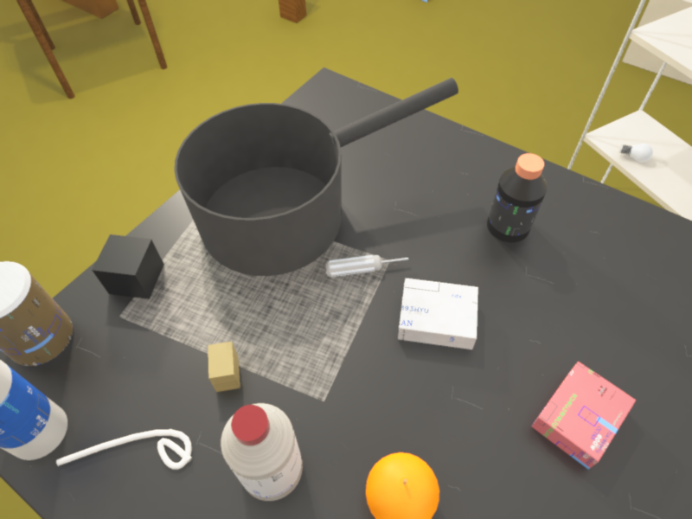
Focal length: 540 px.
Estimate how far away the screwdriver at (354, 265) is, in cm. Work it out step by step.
Physical size ≈ 10.5 cm
Edges: (326, 269), (407, 258)
Size in pixels = √((407 - 326)² + (269 - 258)²) = 82 px
Depth = focal length × physical size / size in pixels = 540 × 10.5 / 82 = 69.1 cm
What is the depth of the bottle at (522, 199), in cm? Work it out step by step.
Physical size ≈ 5.6 cm
Edges: (496, 189), (540, 206)
Size in pixels = √((540 - 496)² + (206 - 189)²) = 47 px
Depth = focal length × physical size / size in pixels = 540 × 5.6 / 47 = 64.3 cm
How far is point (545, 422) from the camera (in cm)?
54.3
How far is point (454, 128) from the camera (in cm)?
84.2
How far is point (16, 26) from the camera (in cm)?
243.6
